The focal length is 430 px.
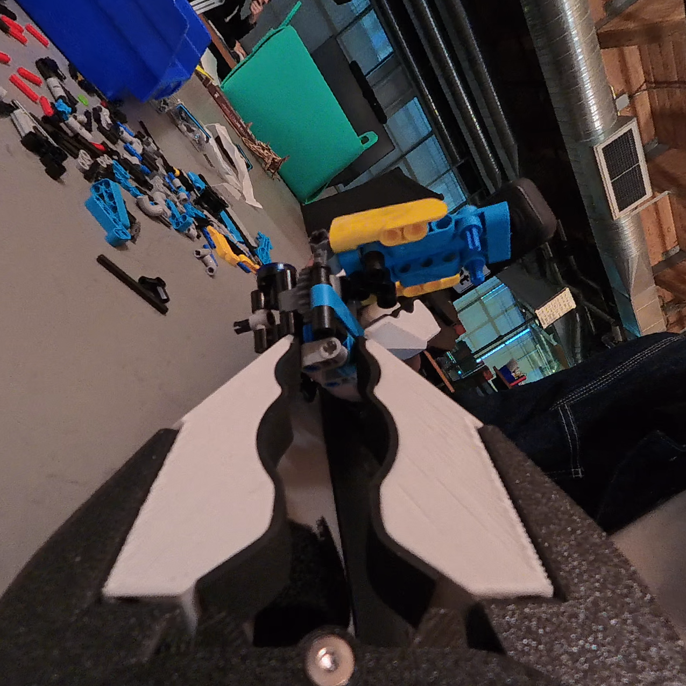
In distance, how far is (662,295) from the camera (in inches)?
185.52

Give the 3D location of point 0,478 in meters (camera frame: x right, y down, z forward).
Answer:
(-0.103, 0.041, 0.125)

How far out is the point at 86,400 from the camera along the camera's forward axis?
173 mm

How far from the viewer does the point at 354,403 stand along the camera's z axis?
42.9 cm

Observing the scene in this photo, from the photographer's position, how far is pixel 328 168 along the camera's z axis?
4.617 ft

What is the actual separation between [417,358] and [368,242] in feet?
0.514

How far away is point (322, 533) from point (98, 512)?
0.731ft

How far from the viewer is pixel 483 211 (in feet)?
0.470

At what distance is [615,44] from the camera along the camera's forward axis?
3.558 m

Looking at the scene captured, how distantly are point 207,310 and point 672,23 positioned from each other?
4.049m

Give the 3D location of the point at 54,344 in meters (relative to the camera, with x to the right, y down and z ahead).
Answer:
(-0.118, 0.001, 0.176)

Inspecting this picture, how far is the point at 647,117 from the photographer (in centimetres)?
401.3

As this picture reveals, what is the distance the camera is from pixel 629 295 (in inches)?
170.20

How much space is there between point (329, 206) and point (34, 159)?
3.724 feet

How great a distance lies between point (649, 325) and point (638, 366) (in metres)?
5.159

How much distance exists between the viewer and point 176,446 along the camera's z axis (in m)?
0.086

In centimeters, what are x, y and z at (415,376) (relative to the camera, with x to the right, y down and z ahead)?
(1.9, 0.9, 11.2)
